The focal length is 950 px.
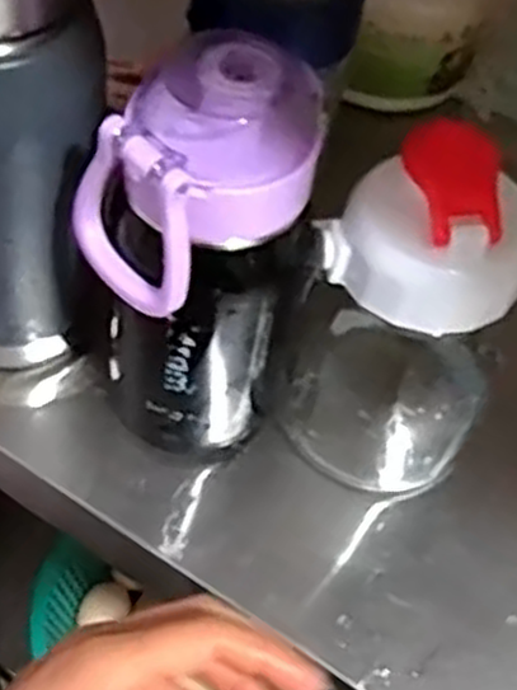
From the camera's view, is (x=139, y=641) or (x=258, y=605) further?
(x=258, y=605)

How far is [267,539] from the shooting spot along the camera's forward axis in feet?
1.810

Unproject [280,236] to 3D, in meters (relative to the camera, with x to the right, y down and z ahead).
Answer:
(0.007, -0.040, 0.364)

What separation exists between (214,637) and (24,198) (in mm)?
194

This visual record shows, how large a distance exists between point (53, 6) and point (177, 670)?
238 millimetres

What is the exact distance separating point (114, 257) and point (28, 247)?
0.230 feet

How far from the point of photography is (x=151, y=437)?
45.1 cm

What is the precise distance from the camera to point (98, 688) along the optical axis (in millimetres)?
314

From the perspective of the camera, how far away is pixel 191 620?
0.338 m

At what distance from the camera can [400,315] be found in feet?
1.210

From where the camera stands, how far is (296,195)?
0.350m

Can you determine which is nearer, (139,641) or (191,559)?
(139,641)

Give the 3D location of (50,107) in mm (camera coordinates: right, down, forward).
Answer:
(-80, -90, 363)

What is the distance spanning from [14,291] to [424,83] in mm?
291

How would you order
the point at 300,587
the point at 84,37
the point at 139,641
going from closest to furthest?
the point at 139,641 → the point at 84,37 → the point at 300,587

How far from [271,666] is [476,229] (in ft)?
0.566

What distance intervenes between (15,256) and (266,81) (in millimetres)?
145

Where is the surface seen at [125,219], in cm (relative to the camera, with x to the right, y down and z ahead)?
(-5.2, -4.8, 36.7)

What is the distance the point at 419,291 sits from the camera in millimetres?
363

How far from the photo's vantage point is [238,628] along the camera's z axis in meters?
0.341

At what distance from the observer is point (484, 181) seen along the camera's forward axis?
36.2 centimetres

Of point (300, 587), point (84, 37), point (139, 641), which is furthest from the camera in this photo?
point (300, 587)
